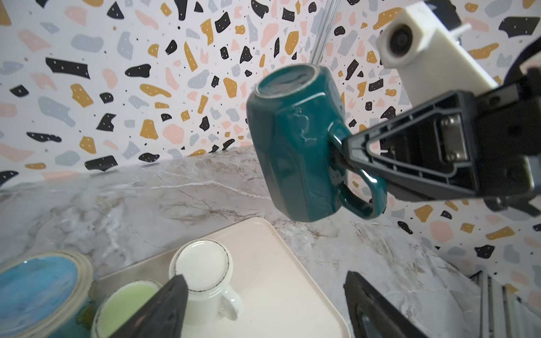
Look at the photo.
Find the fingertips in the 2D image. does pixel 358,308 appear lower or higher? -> Lower.
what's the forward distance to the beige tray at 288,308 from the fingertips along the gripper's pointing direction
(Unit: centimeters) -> 12.8 centimeters.
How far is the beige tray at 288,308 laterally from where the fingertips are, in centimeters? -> Right: 3.5 centimeters.
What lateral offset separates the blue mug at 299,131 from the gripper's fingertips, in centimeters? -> Right: 2.1 centimeters.
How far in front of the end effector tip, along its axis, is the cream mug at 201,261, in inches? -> 4.7 inches.
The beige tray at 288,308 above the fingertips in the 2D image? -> No.
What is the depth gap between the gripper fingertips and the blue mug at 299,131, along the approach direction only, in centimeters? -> 6.0 centimeters.
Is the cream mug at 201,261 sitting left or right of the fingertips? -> Left.
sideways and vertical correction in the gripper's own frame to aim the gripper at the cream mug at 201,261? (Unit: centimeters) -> Left: 8.8 centimeters, down: 12.4 centimeters.
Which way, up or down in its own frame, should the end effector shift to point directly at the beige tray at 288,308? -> Down.
